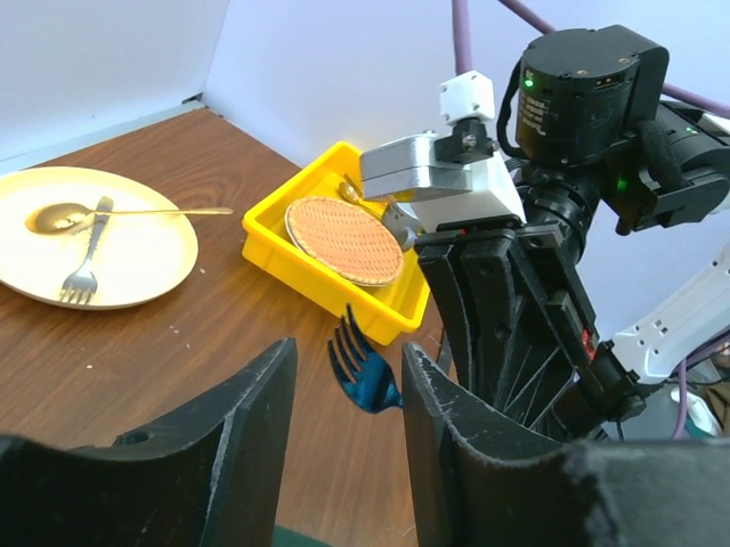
Operator: Estimate the straight-line distance from the gripper tips to the yellow tray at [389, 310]. (Unit: inches)
Robot: 15.1
Operator: I'd like the distance from the camera to the plate at [145, 255]. (Unit: inches)
Robot: 18.7
Operator: Looking at the image, how far left or right of the fingertips is the fork at [368, 384] in inches?
Robot: 0.3 right
Operator: What is the forward (approach-axis) distance from the jaw tips to the fork at [368, 384] in inches?
Robot: 0.3
Operator: Exercise: find the lateral displacement from the fingertips to the plate at [145, 255]. (Unit: inches)
Robot: 9.2 left
